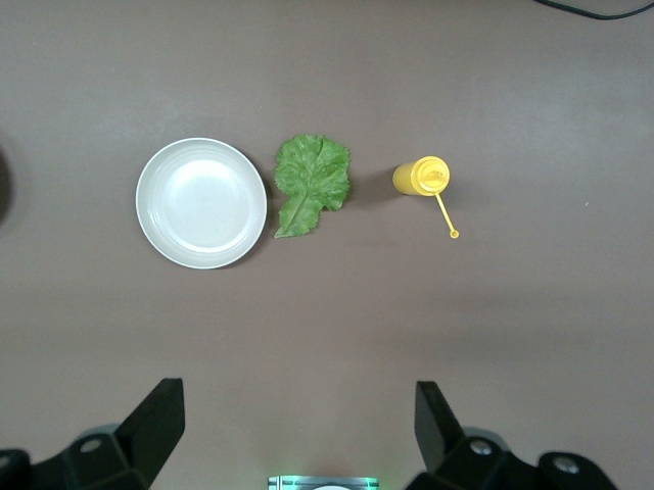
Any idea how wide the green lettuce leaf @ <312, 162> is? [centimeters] 10.9cm
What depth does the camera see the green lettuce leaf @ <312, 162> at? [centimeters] 59.3cm
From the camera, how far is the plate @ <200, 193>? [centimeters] 61.5cm
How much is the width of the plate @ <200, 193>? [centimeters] 20.1cm
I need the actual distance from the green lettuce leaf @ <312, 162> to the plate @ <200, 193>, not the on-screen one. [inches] 7.1in
